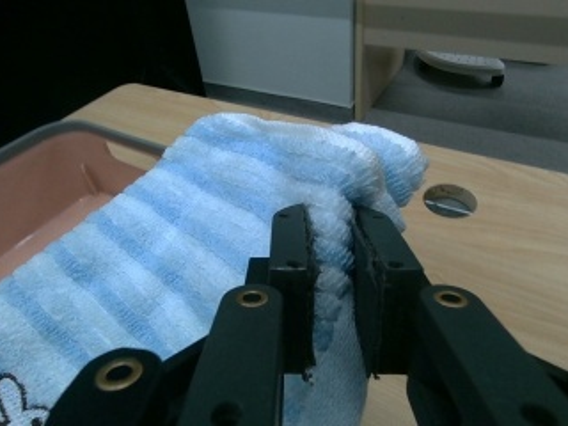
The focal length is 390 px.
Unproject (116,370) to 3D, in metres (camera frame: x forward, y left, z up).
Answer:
(0.056, 0.024, -0.023)

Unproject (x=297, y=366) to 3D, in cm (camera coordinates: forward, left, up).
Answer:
(7.8, -0.3, -3.1)

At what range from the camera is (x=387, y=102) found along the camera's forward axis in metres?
1.641

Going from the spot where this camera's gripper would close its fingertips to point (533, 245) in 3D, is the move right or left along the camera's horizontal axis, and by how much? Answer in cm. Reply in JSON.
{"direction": "right", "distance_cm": 19.8}

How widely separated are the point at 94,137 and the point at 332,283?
0.356 m

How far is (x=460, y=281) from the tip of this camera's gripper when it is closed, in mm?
232

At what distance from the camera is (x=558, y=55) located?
109.6 centimetres

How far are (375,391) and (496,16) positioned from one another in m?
1.241

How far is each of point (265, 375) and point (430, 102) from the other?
1.739 meters

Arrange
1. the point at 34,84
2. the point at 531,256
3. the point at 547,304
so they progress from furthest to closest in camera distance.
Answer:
1. the point at 34,84
2. the point at 531,256
3. the point at 547,304

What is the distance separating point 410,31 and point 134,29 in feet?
3.164

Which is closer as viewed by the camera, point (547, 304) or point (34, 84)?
point (547, 304)

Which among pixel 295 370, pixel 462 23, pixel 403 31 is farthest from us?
pixel 403 31

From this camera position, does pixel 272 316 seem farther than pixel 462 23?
No

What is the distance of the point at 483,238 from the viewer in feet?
1.075

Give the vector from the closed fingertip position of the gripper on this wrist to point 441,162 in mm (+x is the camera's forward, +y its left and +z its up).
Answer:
(298, -158, 63)

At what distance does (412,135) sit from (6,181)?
1344 mm

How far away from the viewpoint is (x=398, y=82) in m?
1.760

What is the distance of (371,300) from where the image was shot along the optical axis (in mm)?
80

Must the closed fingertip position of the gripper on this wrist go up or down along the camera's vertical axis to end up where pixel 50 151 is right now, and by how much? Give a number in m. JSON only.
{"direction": "up", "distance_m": 0.069}

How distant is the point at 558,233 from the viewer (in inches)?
12.72

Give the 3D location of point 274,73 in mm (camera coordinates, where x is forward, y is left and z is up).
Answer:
(1584, 39, 573)

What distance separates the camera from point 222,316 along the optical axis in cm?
6.5

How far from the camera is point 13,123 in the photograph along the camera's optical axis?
1.342m

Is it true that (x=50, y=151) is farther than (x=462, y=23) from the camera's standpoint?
No

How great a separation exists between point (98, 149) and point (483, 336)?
1.305 feet

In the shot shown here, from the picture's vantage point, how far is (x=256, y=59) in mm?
1573
